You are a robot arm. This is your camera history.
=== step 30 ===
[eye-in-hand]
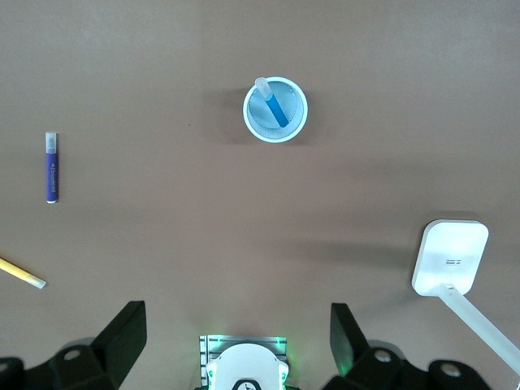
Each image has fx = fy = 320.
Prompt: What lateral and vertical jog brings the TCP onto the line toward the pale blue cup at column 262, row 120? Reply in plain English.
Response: It needs 1.5 centimeters right and 14.4 centimeters up.

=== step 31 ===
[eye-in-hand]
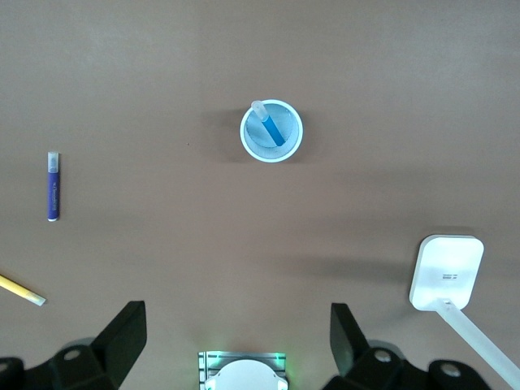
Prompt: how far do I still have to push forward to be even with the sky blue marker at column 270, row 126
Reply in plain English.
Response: 32.9 centimeters in the pointing direction.

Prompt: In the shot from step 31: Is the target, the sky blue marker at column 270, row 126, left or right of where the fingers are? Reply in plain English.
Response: The answer is right.

